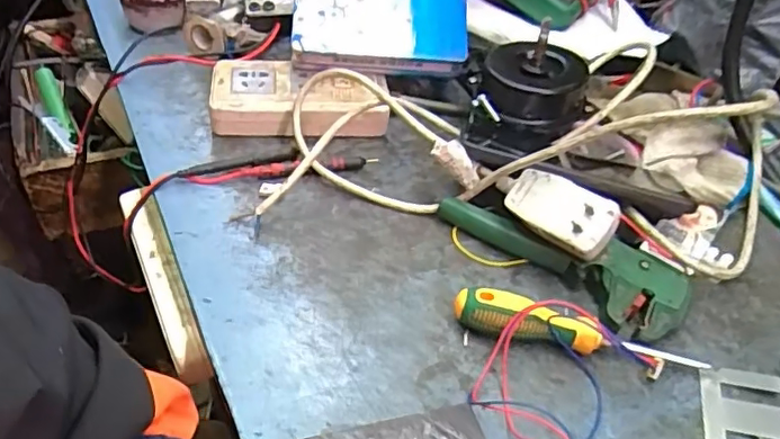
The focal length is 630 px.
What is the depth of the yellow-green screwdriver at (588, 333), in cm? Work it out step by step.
Opposite edges: (452, 303), (707, 364)
True size across the line of sight ≈ 16.3 cm
Apparent size = √((707 - 452)² + (364 - 303)²) = 262 px
Depth = focal length · true size / apparent size = 630 · 16.3 / 262 = 39.2 cm
